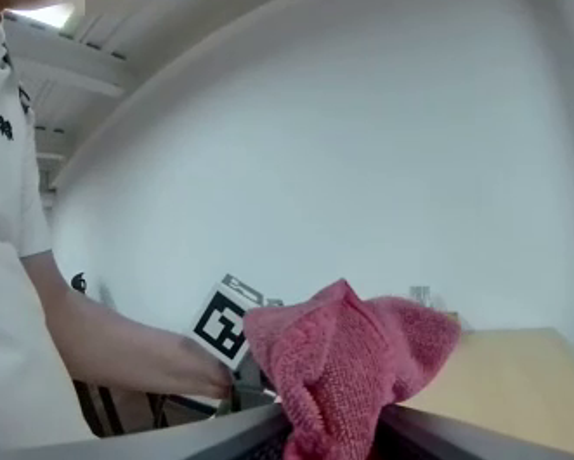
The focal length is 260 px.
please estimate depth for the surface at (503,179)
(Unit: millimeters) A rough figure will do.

831 millimetres

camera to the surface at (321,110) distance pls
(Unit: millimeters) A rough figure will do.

1277 millimetres

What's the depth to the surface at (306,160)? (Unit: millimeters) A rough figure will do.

1312 millimetres

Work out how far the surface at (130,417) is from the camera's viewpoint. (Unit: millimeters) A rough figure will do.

1712 millimetres

